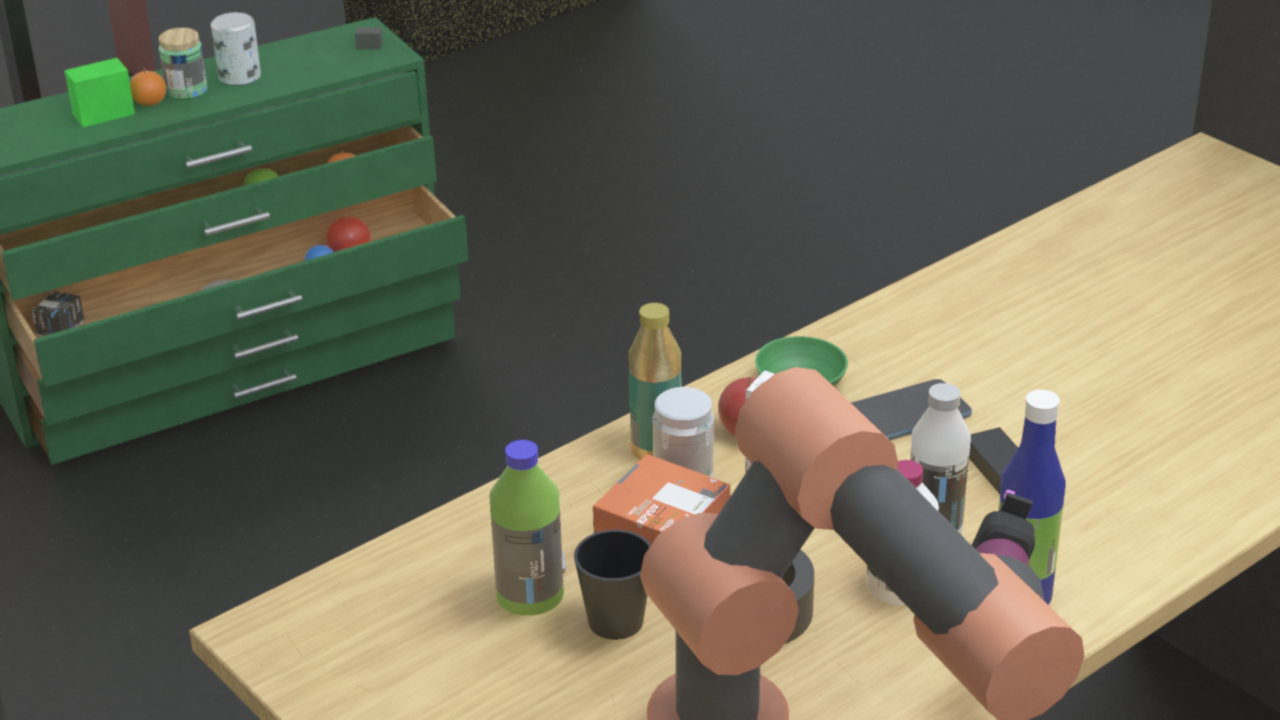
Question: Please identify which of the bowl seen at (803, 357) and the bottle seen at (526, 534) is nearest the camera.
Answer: The bottle.

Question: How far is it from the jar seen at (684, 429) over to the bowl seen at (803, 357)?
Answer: 0.29 m.

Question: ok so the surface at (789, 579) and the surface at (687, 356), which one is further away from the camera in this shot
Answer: The surface at (687, 356).

